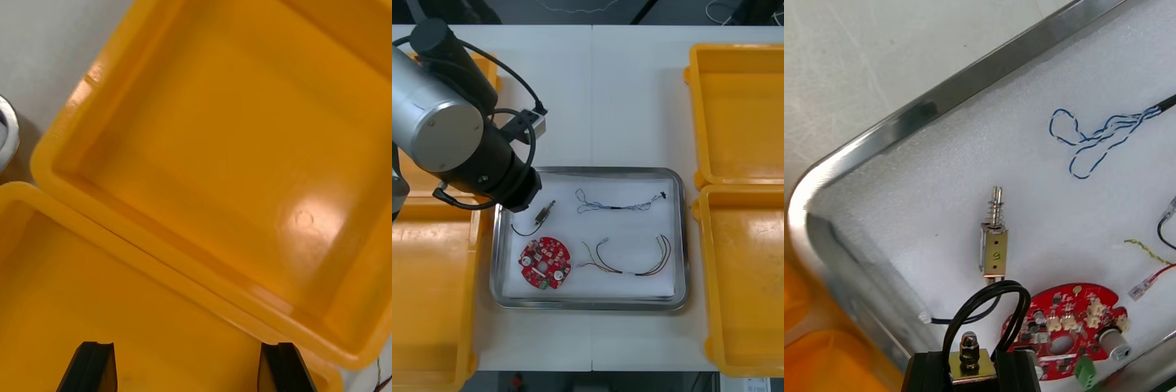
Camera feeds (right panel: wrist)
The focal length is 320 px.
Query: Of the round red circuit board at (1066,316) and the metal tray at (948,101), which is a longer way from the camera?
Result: The round red circuit board.
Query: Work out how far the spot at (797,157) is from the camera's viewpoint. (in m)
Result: Around 0.170 m.
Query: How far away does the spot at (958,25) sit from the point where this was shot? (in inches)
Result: Around 6.8 in.
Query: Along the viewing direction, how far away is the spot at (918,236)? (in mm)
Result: Around 192 mm.
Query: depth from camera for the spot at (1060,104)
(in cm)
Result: Around 19.2 cm.
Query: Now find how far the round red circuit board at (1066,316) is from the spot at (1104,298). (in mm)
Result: Around 28 mm.
